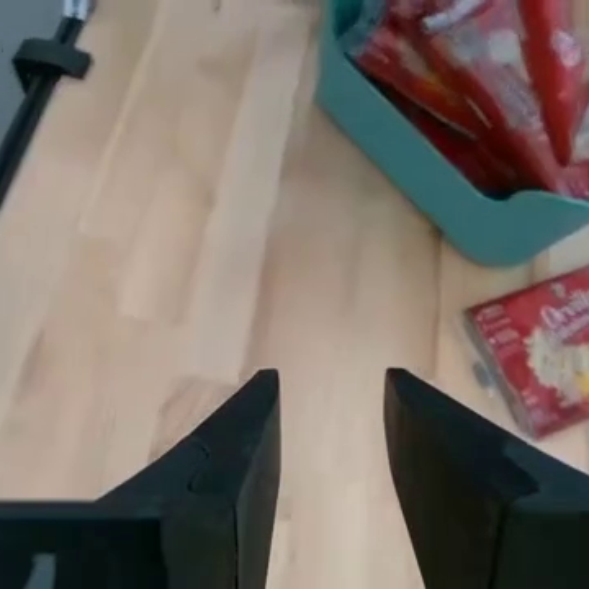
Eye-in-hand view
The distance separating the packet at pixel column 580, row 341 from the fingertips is 0.349 m.
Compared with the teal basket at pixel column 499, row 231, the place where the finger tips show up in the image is lower.
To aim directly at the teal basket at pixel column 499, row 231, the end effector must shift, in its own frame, down.
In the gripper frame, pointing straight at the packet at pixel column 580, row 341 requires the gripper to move down.
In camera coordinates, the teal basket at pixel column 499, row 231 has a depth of 0.367 m.
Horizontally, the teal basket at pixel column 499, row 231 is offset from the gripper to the right.
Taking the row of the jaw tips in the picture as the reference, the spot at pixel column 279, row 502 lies below it.
